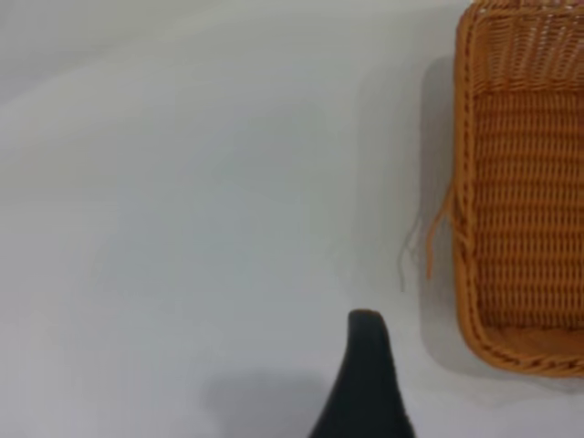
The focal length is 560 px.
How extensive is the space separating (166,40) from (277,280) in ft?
0.916

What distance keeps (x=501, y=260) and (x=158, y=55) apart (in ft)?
1.283

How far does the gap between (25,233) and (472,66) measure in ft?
1.395

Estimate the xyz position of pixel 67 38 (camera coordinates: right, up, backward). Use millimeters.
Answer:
(-238, 194, -585)

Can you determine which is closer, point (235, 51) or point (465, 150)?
point (465, 150)

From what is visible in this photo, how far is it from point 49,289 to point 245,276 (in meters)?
0.175

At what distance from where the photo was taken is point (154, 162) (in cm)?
54.3

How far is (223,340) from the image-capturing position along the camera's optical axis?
49.1cm

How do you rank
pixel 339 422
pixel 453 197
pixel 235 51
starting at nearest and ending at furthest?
pixel 339 422, pixel 453 197, pixel 235 51

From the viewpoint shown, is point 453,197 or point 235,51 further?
point 235,51

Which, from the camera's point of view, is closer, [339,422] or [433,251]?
[339,422]

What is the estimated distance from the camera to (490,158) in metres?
0.527

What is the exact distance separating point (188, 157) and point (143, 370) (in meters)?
0.203

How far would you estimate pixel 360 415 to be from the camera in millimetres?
86

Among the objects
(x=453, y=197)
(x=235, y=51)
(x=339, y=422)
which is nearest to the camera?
(x=339, y=422)

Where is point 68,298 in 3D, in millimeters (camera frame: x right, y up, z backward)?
(-205, -66, -505)

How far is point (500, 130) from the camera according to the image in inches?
20.99

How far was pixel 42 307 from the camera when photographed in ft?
1.649

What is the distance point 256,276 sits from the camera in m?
0.508

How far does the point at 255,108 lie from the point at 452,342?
290 millimetres

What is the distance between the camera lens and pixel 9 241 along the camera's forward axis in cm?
52.1

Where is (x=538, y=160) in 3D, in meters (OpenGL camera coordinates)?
(0.221, 0.060, -0.519)

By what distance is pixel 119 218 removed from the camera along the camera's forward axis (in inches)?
20.72
